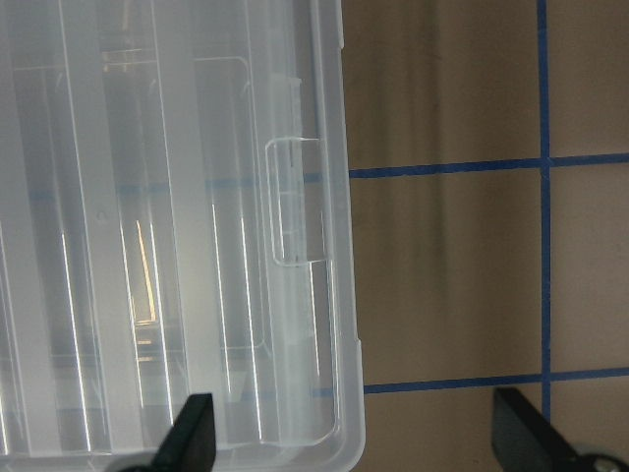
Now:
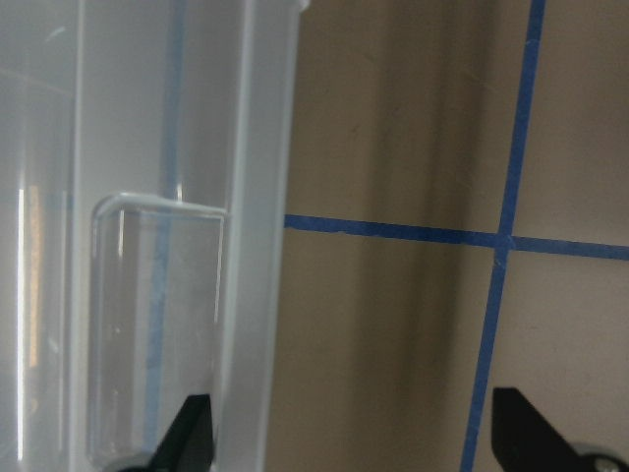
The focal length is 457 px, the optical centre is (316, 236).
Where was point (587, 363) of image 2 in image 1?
[616, 236]
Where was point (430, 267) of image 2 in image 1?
[499, 187]
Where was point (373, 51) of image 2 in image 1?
[441, 54]
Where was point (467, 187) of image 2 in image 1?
[515, 130]
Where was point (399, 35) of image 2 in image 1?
[455, 41]
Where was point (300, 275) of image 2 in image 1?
[414, 206]
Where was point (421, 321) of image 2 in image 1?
[498, 224]
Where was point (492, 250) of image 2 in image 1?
[538, 169]
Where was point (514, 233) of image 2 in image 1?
[551, 155]
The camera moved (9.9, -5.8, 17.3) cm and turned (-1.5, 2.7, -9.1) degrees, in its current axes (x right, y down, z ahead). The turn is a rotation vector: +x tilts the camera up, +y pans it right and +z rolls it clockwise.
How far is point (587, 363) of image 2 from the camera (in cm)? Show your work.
Same point in image 1: (616, 236)
Lens distortion: small
Corrected for the turn = (616, 236) rotated by (1.5, -2.7, 9.1) degrees = (583, 269)
Disparity in y = 269 - 363 = -94 px
Pixels from centre = 269 - 236 = 33 px
Depth = (focal length · move down - pixels from centre · move ahead) / disparity = (457 · (-5.8) - 33 · 17.3) / (-94) = (-2650.6 - 570.9) / (-94) = -3221.5 / (-94) = 34.3 cm
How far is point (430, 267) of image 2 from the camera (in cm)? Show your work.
Same point in image 1: (499, 187)
Lens distortion: small
Corrected for the turn = (499, 187) rotated by (1.5, -2.7, 9.1) degrees = (481, 203)
Disparity in y = 203 - 267 = -64 px
Pixels from centre = 203 - 236 = -33 px
Depth = (focal length · move down - pixels from centre · move ahead) / disparity = (457 · (-5.8) - (-33) · 17.3) / (-64) = (-2650.6 - (-570.9)) / (-64) = -2079.7 / (-64) = 32.5 cm
